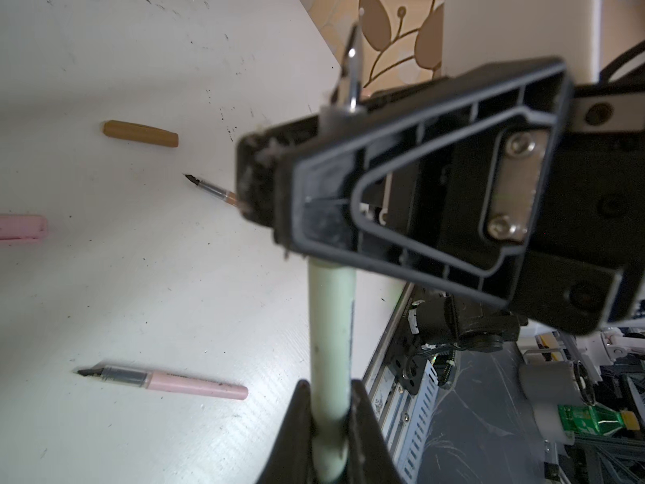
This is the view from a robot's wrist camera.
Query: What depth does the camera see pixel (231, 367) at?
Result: Roughly 9.8 in.
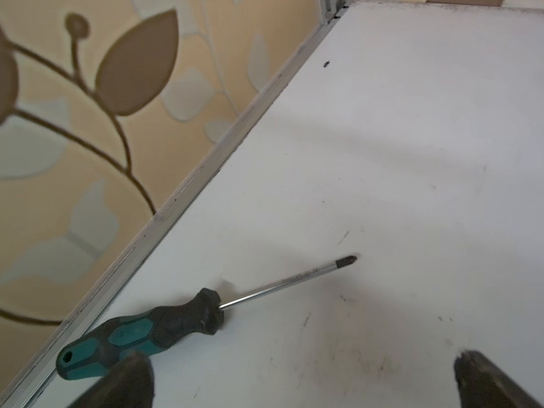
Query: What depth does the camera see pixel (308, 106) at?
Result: Roughly 13.0 in.
